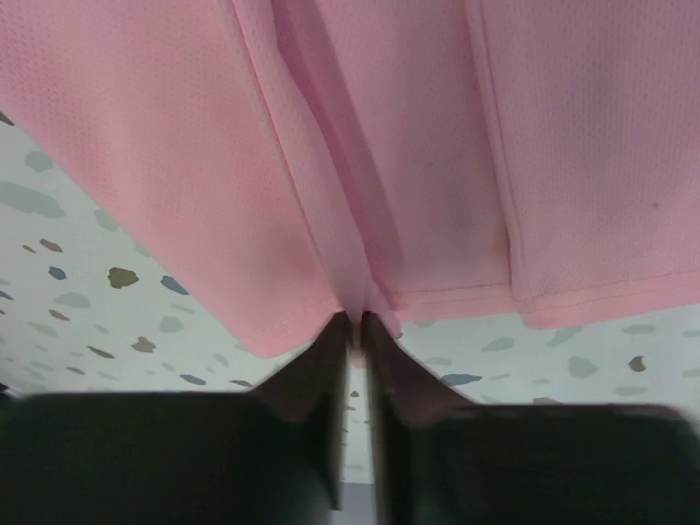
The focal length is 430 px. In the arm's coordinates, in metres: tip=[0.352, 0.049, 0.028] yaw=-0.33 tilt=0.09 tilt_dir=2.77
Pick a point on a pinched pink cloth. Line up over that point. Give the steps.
Pinched pink cloth: at (401, 159)
Spot straight below the gripper: (359, 278)
Error right in the image ≈ 0.012 m
Error up in the image ≈ 0.055 m
Image right, in the arm's axes = (cos(yaw), sin(yaw)) = (cos(-0.33), sin(-0.33)) = (0.946, -0.324)
Image up, in the arm's axes = (-sin(yaw), cos(yaw)) = (0.324, 0.946)
Move = error right · image right + error up · image up = 0.012 · (0.946, -0.324) + 0.055 · (0.324, 0.946) = (0.029, 0.048) m
Goal = tip + move = (0.352, 0.049) + (0.029, 0.048) = (0.381, 0.097) m
Distance to move = √(0.029² + 0.048²) = 0.056 m
Already lined up (within 0.02 m)? 0.056 ≥ 0.02, so no
